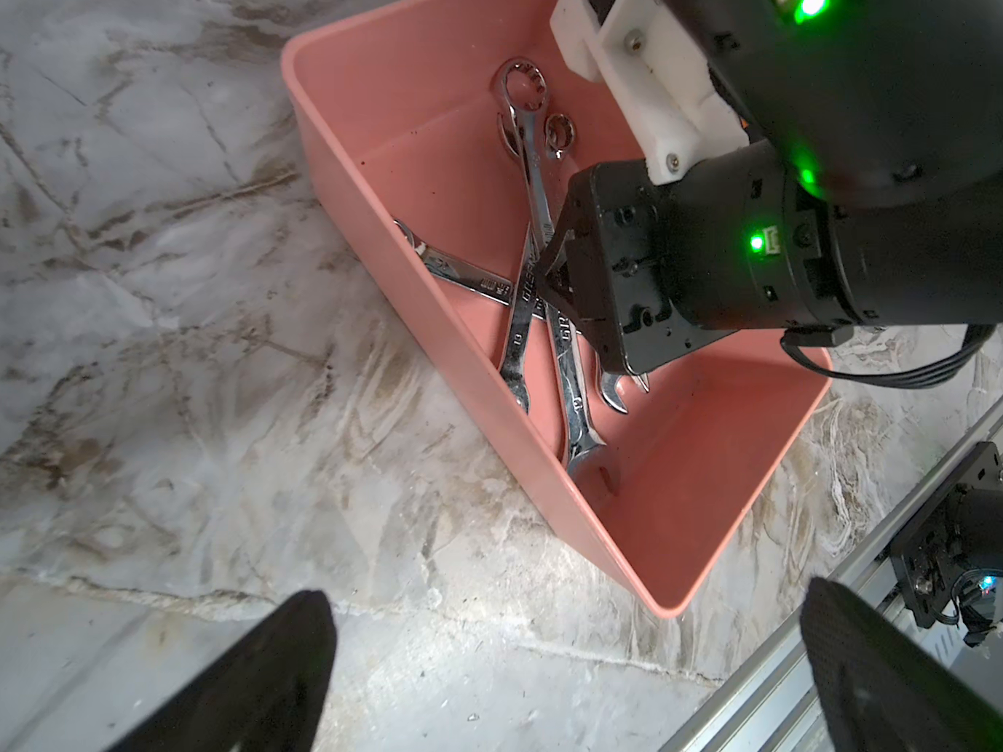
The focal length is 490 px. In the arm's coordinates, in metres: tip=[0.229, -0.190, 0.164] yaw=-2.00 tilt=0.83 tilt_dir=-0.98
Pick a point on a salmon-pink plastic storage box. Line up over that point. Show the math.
Salmon-pink plastic storage box: at (390, 74)
Spot straight below the gripper: (405, 515)
Error right in the image ≈ -0.028 m
Error up in the image ≈ 0.163 m
Image right, in the arm's axes = (cos(yaw), sin(yaw)) = (cos(-2.00), sin(-2.00)) = (-0.416, -0.909)
Image up, in the arm's axes = (-sin(yaw), cos(yaw)) = (0.909, -0.416)
Move = error right * image right + error up * image up = -0.028 * (-0.416, -0.909) + 0.163 * (0.909, -0.416) = (0.160, -0.042) m
Target = tip + move = (0.229, -0.190) + (0.160, -0.042) = (0.389, -0.232) m
Distance to move = sqrt(0.160^2 + (-0.042)^2) = 0.165 m
Lined up already (within 0.02 m)? 0.165 >= 0.02, so no
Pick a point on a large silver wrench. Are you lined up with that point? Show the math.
Large silver wrench: at (526, 110)
Spot straight below the gripper: (405, 515)
Error right in the image ≈ 0.044 m
Error up in the image ≈ 0.192 m
Image right, in the arm's axes = (cos(yaw), sin(yaw)) = (cos(-2.00), sin(-2.00)) = (-0.416, -0.909)
Image up, in the arm's axes = (-sin(yaw), cos(yaw)) = (0.909, -0.416)
Move = error right * image right + error up * image up = 0.044 * (-0.416, -0.909) + 0.192 * (0.909, -0.416) = (0.156, -0.120) m
Target = tip + move = (0.229, -0.190) + (0.156, -0.120) = (0.385, -0.310) m
Distance to move = sqrt(0.156^2 + (-0.120)^2) = 0.197 m
Lined up (within 0.02 m)? 0.197 >= 0.02, so no
